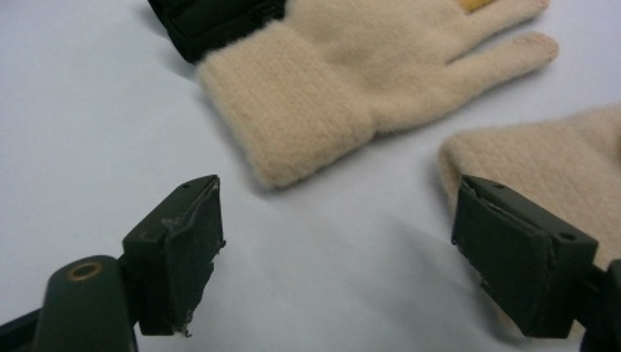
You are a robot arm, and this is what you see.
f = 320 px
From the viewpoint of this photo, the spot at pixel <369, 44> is 15 centimeters away.
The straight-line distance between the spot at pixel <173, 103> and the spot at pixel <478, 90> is 15 centimeters.
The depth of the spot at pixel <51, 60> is 18 centimeters.
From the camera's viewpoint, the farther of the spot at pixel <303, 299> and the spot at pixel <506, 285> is the spot at pixel <303, 299>.
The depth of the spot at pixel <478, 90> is 15 centimeters.
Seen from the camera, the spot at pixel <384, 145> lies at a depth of 15 centimeters.
